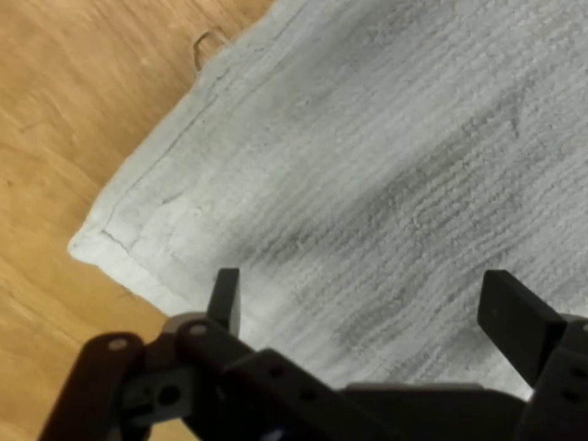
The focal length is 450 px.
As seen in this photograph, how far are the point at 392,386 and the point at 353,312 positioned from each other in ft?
0.404

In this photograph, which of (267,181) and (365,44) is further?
(267,181)

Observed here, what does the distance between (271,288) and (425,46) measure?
12.3 cm

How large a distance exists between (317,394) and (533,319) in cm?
7.9

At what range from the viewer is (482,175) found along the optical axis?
19.3 centimetres

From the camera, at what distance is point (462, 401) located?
9.3 centimetres

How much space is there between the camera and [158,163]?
18.7cm

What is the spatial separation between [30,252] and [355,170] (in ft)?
0.501

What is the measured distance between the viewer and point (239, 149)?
0.187 m

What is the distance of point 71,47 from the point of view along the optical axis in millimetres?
170

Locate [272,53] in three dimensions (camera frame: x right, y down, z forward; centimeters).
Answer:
(-0.8, -6.4, 17.3)

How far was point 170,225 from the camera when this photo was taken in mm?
197

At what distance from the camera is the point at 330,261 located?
0.209 m

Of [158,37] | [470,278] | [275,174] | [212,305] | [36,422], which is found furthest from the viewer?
[36,422]

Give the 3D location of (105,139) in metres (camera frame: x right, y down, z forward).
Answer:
(-0.078, -0.034, 0.184)

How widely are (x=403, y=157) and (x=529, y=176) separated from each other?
0.177 ft

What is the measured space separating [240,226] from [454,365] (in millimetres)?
133

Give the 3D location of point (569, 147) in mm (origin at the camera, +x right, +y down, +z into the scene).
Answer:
(112, -30, 189)

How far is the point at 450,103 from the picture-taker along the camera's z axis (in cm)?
18.1

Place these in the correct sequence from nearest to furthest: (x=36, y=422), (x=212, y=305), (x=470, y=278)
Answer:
(x=212, y=305) < (x=470, y=278) < (x=36, y=422)

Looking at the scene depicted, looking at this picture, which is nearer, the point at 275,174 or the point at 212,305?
the point at 212,305

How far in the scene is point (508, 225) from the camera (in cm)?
20.2
